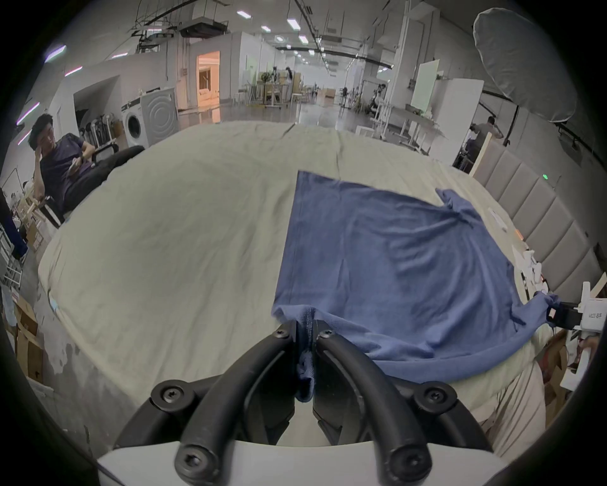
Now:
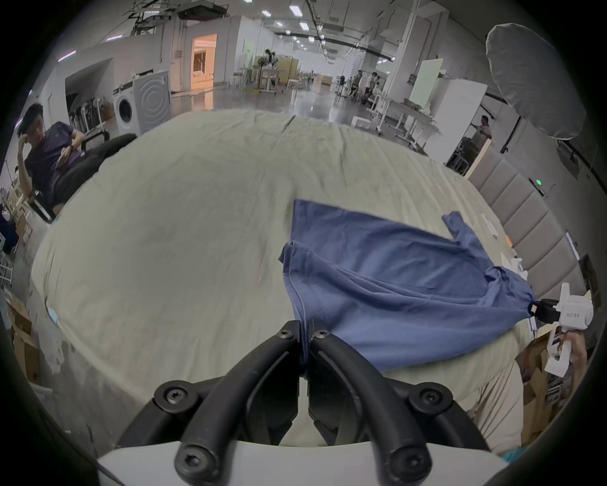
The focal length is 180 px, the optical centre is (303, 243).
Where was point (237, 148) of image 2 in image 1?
[236, 154]
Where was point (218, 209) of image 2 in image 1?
[212, 205]
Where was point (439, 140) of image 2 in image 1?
[443, 143]
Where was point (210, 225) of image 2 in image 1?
[203, 219]
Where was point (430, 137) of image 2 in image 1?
[434, 141]
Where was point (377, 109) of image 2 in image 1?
[380, 118]
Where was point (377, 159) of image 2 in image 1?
[375, 158]
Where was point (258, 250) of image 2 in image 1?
[245, 239]
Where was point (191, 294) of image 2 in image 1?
[177, 278]
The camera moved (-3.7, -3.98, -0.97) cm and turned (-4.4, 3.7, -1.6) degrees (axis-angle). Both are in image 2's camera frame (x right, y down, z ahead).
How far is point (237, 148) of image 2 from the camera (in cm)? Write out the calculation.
Same point in image 1: (236, 154)
Lens distortion: too large to triangulate
Depth by eye ≈ 46.3 cm
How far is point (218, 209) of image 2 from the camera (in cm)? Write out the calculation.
Same point in image 1: (212, 205)
Lens distortion: too large to triangulate
Depth by eye ≈ 30.7 cm
